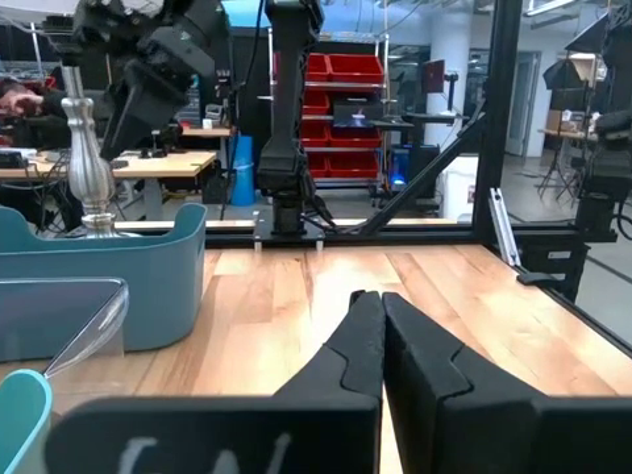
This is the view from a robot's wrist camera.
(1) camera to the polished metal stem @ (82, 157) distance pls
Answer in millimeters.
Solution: 615 millimetres
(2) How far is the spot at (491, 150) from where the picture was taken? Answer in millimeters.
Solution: 738 millimetres
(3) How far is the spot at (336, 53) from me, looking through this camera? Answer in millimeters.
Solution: 4472 millimetres
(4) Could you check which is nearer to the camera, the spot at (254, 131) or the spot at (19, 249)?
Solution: the spot at (19, 249)
